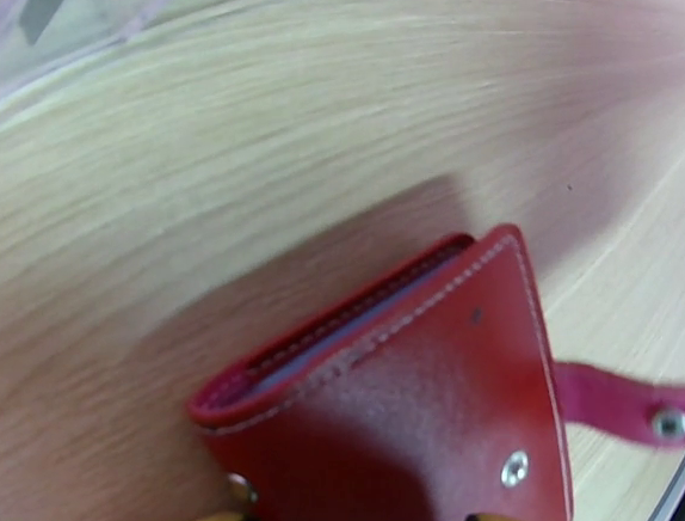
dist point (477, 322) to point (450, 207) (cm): 3.3
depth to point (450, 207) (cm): 12.0
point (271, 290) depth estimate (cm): 9.4
